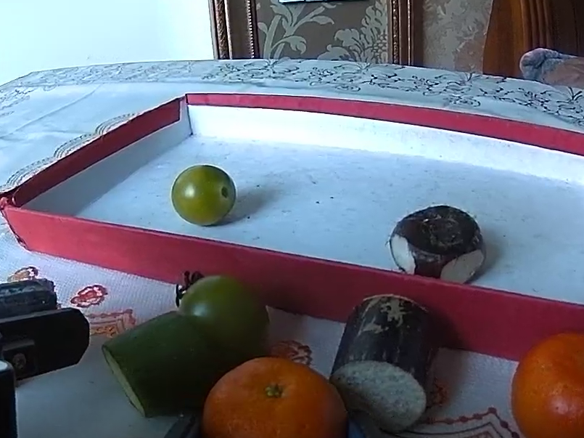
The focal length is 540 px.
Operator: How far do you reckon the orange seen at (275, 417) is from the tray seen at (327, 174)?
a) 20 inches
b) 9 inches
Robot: b)
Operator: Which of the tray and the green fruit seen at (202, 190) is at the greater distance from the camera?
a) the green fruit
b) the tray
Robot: b)
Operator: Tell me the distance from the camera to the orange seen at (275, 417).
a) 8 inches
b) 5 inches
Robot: b)
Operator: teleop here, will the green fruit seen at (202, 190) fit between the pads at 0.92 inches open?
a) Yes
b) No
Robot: b)
